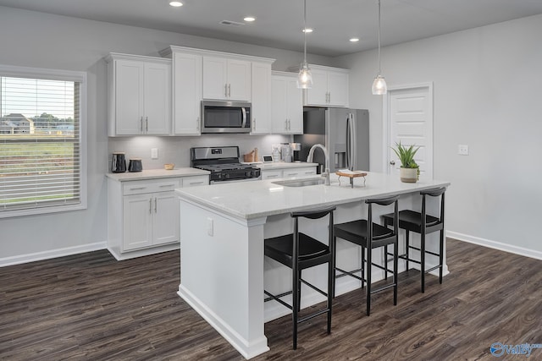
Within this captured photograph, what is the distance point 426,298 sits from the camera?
3.36 meters

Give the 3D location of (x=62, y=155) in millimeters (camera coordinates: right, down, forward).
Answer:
(-2360, -278, 4461)

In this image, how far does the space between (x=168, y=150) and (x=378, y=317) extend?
3.37 meters

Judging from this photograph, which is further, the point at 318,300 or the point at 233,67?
the point at 233,67

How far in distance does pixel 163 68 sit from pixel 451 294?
154 inches

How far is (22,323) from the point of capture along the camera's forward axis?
2.92 m

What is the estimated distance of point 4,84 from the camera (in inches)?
160

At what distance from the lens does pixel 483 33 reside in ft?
15.9

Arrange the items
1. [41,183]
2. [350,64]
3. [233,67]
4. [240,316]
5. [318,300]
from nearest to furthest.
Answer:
[240,316]
[318,300]
[41,183]
[233,67]
[350,64]

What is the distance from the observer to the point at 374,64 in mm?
6164

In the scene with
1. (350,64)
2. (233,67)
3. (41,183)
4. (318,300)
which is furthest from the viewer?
(350,64)

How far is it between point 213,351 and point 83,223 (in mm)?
2856

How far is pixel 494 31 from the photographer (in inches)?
186

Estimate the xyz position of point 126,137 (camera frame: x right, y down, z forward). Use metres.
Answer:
(-1.77, -0.53, 4.84)

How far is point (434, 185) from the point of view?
3684mm

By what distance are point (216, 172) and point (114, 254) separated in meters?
1.51

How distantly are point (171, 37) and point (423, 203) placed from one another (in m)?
3.71

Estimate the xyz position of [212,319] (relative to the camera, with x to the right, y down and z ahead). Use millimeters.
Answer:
(-436, 1029, 2924)

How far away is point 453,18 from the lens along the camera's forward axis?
4504mm

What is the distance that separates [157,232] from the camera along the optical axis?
457 centimetres

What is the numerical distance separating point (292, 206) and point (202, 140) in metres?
3.08

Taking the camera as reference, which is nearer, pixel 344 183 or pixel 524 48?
pixel 344 183
